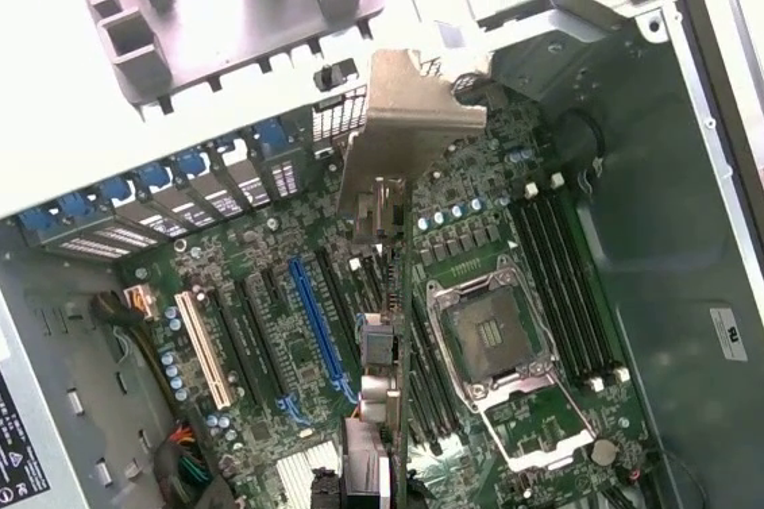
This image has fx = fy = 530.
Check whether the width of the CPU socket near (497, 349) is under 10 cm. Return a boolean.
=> True
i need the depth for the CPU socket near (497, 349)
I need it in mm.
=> 388 mm, roughly.
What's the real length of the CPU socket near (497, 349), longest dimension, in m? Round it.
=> It's 0.14 m long.
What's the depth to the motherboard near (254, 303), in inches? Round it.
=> 15 in.
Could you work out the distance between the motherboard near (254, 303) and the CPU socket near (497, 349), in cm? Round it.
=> Looks like 18 cm.
